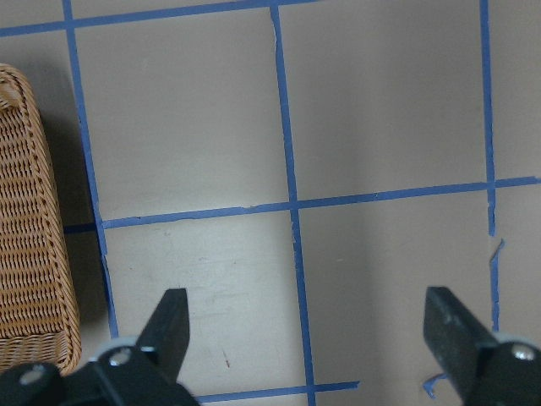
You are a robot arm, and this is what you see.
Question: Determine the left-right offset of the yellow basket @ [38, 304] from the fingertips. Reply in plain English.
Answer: 0.300 meters left to line up with the yellow basket @ [38, 304].

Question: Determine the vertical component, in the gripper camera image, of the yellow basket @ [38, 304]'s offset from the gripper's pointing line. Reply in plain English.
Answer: Just 0.144 meters down.

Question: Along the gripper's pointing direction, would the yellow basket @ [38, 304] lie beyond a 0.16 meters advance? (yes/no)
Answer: yes

